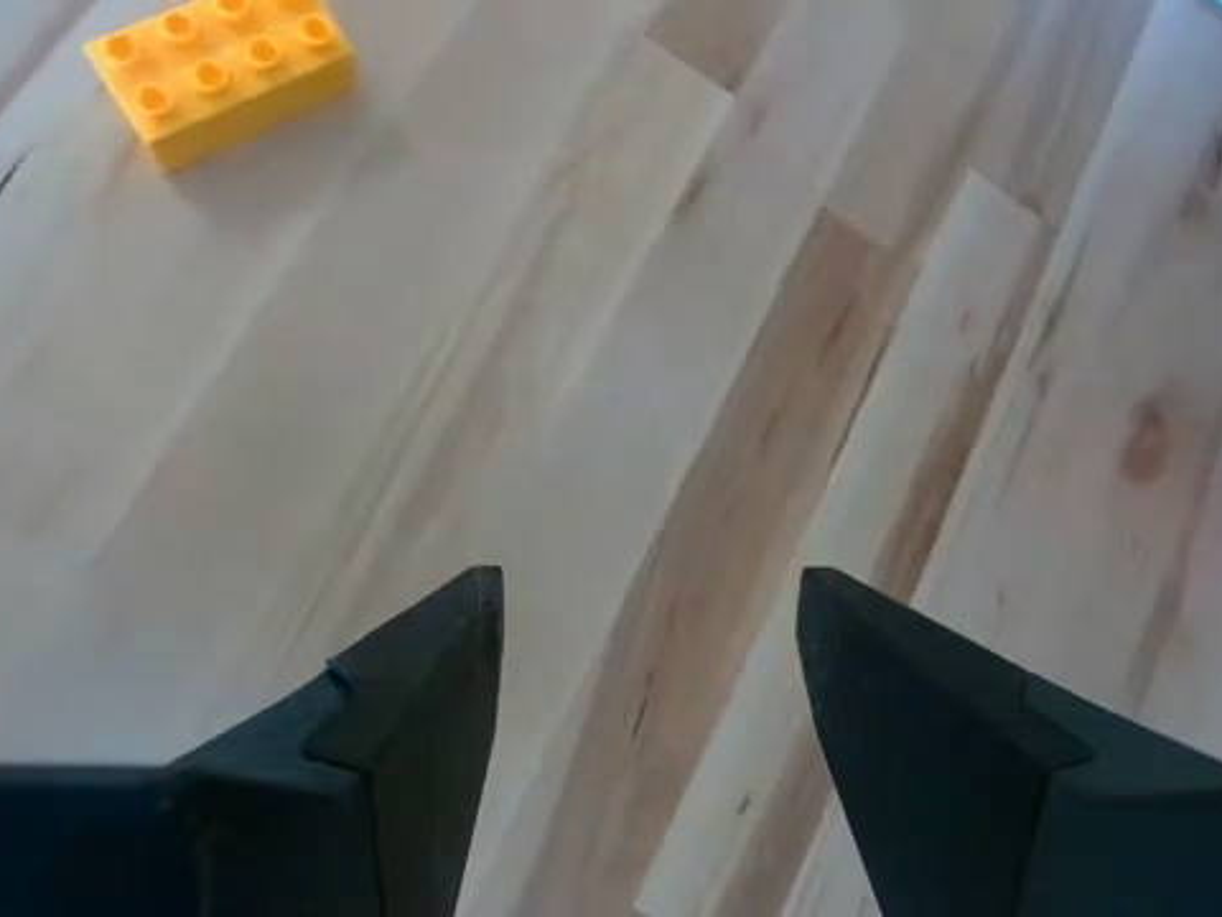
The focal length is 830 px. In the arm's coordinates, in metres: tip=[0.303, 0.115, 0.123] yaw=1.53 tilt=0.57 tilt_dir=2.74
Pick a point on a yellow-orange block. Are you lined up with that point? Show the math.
Yellow-orange block: at (217, 67)
Where the gripper would land: (521, 615)
Error right in the picture ≈ -0.090 m
Error up in the picture ≈ 0.147 m
Picture right, in the arm's axes = (cos(yaw), sin(yaw)) = (cos(1.53), sin(1.53)) = (0.041, 0.999)
Picture up, in the arm's axes = (-sin(yaw), cos(yaw)) = (-0.999, 0.041)
Move = error right · picture right + error up · picture up = -0.090 · (0.041, 0.999) + 0.147 · (-0.999, 0.041) = (-0.151, -0.084) m
Target = tip + move = (0.303, 0.115) + (-0.151, -0.084) = (0.152, 0.031) m
Length of the move = √((-0.151)² + (-0.084)²) = 0.173 m
Lined up (within 0.02 m)? 0.173 ≥ 0.02, so no
